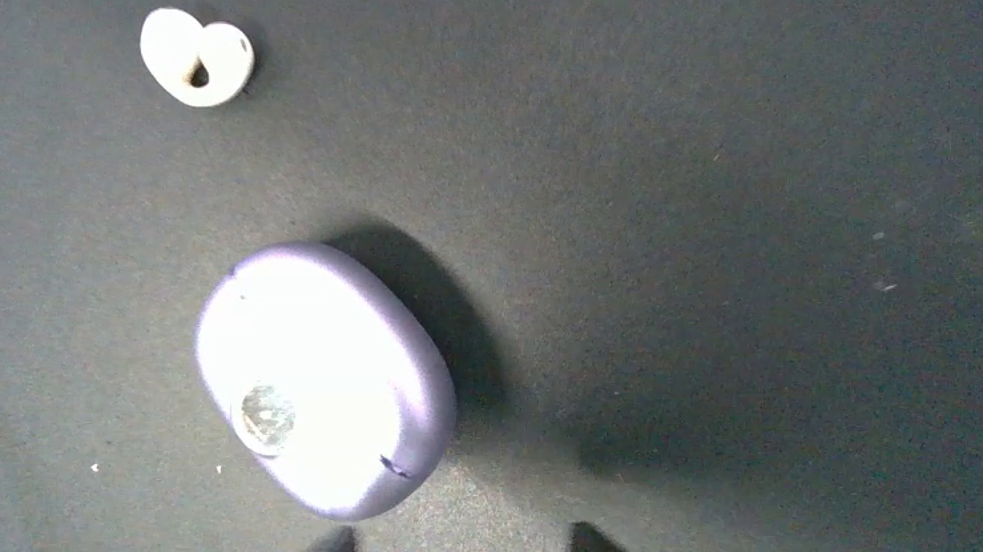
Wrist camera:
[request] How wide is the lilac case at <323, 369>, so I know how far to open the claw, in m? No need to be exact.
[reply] 0.06 m
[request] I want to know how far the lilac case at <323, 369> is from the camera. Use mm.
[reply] Roughly 118 mm from the viewpoint.
